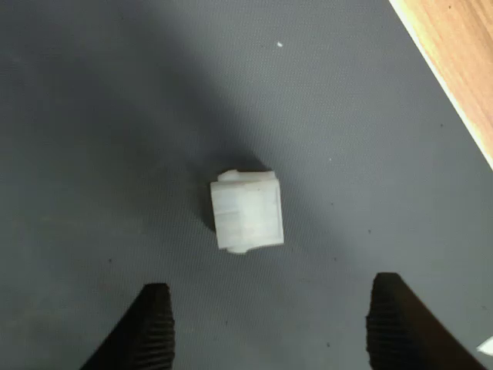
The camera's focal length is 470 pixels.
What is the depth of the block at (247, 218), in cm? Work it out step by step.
Real size ≈ 2.8 cm
Edges: (243, 172), (250, 250)
Size in pixels = √((250 - 243)² + (250 - 172)²) = 78 px
Depth = focal length × real size / size in pixels = 470 × 2.8 / 78 = 16.9 cm
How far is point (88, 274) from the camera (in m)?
0.17
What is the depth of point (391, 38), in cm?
16.0
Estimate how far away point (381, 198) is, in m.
0.18
